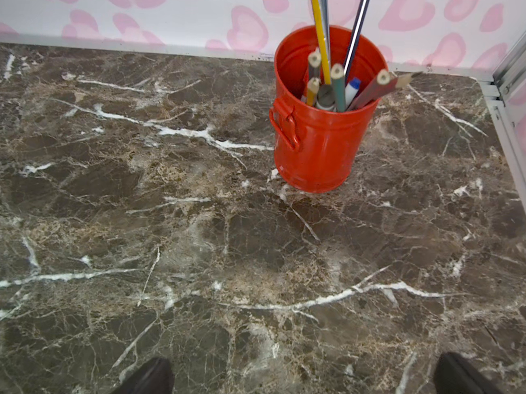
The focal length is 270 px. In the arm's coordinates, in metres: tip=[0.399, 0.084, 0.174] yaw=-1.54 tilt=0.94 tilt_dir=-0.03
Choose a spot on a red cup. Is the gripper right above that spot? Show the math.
Red cup: pixel (318, 135)
Going straight down, the gripper lands at: (284, 370)
Offset right in the picture ≈ 0.020 m
Offset up in the picture ≈ 0.160 m
Picture right, in the arm's axes = (cos(yaw), sin(yaw)) = (cos(-1.54), sin(-1.54)) = (0.031, -1.000)
Picture up, in the arm's axes = (-sin(yaw), cos(yaw)) = (1.000, 0.031)
Move = offset right × picture right + offset up × picture up = 0.020 × (0.031, -1.000) + 0.160 × (1.000, 0.031) = (0.161, -0.015) m
Goal = tip + move = (0.399, 0.084) + (0.161, -0.015) = (0.560, 0.069) m
Length of the move = √(0.161² + (-0.015)²) = 0.162 m
Lined up (within 0.02 m)? 0.162 ≥ 0.02, so no
